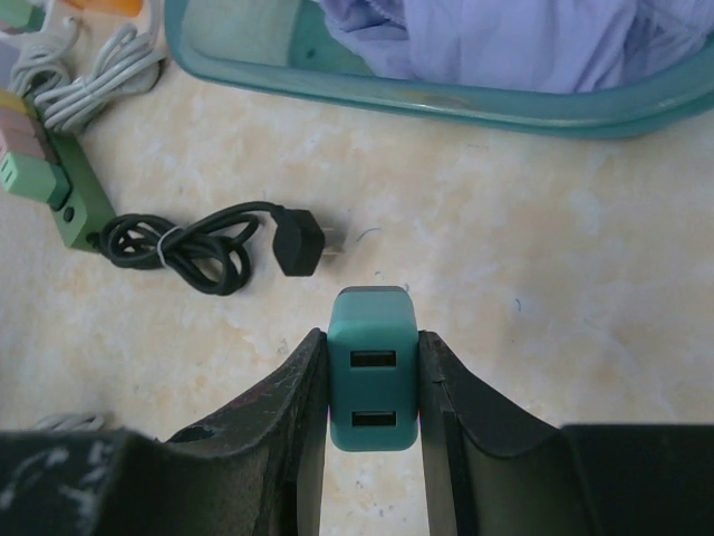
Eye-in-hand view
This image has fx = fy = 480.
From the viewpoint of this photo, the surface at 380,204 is 30.8 centimetres away.
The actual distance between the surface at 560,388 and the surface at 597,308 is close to 4.2 centimetres.
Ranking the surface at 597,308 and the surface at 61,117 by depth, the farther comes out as the surface at 61,117.
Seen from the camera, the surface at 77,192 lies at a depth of 48.2 centimetres.
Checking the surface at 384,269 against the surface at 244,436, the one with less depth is the surface at 244,436.
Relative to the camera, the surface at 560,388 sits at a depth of 22.8 centimetres.
